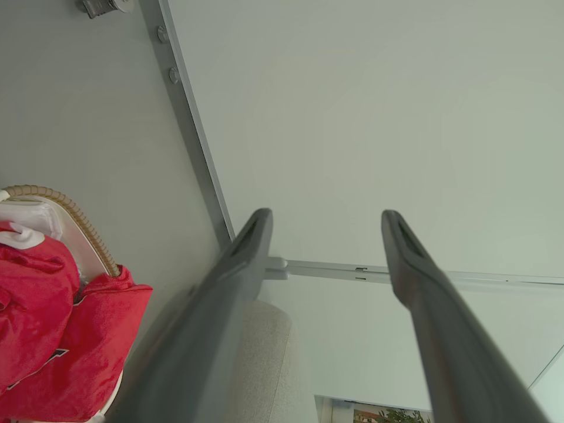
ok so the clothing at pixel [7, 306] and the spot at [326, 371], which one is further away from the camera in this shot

The spot at [326, 371].

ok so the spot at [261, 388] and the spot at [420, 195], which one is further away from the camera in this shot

The spot at [420, 195].

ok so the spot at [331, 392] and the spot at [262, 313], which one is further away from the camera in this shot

The spot at [331, 392].

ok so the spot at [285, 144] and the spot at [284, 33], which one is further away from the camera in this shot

The spot at [285, 144].

